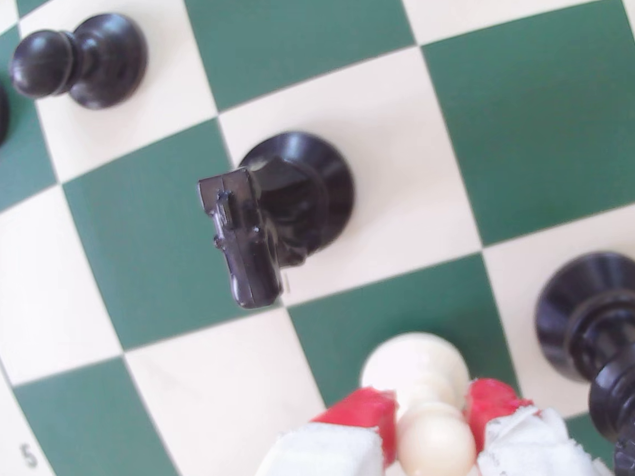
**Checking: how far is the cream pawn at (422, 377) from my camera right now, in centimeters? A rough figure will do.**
11 cm

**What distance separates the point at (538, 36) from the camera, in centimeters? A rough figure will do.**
11 cm

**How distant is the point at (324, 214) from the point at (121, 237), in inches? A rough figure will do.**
2 in

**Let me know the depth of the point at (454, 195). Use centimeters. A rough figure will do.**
12 cm

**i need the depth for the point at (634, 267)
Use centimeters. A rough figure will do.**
11 cm

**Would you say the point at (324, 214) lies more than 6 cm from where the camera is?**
Yes

